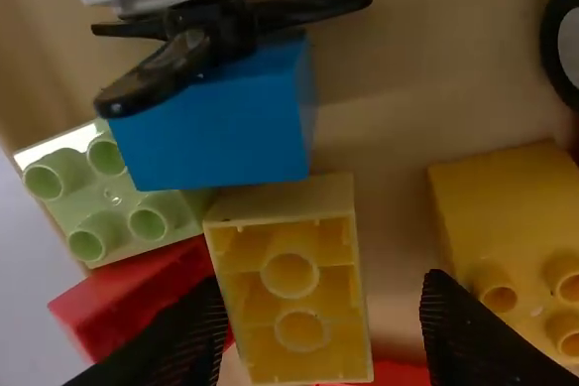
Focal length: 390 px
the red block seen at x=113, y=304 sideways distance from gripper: 4.6 cm left
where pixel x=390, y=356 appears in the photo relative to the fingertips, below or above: below
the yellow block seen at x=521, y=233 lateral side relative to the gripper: right
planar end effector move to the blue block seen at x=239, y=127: 1.4 cm left / 4.8 cm up
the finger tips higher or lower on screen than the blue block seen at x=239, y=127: lower
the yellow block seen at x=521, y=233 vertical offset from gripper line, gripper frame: 2.0 cm up
